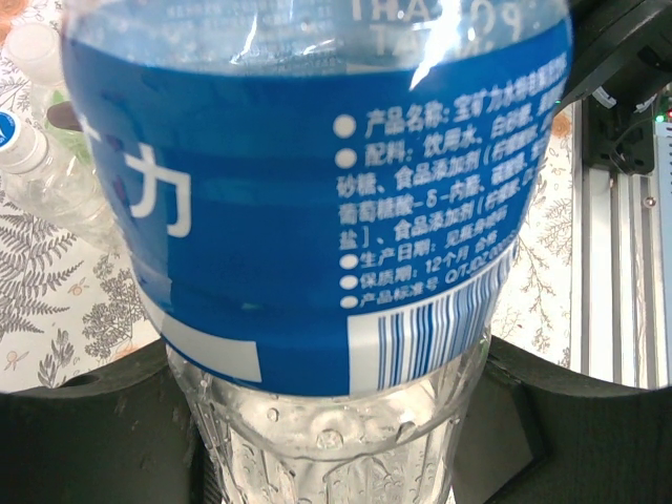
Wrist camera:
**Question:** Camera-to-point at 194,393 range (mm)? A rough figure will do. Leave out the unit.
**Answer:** 81

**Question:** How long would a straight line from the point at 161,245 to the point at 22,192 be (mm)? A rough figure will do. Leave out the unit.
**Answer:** 270

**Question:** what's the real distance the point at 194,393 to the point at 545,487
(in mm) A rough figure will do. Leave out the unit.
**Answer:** 64

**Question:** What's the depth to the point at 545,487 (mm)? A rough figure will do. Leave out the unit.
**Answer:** 66

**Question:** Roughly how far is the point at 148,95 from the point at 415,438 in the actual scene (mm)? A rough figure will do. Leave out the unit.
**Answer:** 73

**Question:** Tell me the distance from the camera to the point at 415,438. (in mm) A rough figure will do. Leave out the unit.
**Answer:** 78

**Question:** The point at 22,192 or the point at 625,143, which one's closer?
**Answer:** point at 22,192

